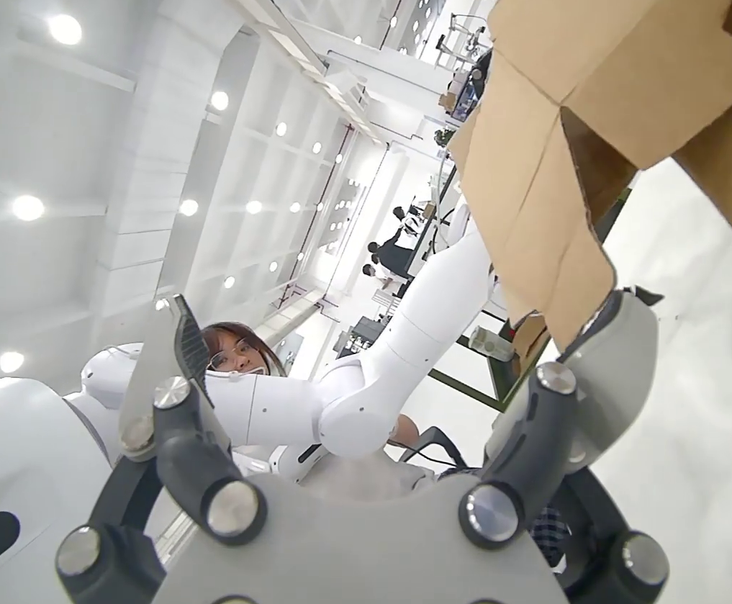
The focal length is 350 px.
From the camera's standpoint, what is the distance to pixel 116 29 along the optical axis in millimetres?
2951

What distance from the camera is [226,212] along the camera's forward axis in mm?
4915

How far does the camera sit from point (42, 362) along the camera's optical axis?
11.941ft

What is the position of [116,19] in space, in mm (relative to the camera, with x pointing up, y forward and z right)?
(2684, 2906, -2405)

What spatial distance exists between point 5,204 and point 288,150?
3.59 metres

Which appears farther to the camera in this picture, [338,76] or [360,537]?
[338,76]

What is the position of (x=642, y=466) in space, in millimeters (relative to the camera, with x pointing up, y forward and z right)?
(-156, 309, 257)

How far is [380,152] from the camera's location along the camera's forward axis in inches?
245.81

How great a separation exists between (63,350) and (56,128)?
2.35 m

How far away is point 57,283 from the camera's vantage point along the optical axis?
3500mm

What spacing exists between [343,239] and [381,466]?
5979mm

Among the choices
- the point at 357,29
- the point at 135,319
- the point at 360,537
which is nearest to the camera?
the point at 360,537

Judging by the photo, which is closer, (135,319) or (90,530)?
(90,530)

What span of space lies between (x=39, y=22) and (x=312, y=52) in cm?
287.7

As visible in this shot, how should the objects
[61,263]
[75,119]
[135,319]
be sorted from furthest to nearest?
1. [135,319]
2. [61,263]
3. [75,119]

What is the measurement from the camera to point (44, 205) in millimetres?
3118

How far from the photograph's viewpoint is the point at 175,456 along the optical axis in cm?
6.7

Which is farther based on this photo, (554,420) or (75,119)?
(75,119)

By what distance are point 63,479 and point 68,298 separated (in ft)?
14.94

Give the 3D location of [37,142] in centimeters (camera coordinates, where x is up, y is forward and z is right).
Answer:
(141.9, 284.8, -296.3)

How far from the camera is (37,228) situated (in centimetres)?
312.9

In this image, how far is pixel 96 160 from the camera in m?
3.34

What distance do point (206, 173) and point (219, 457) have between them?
16.701 ft
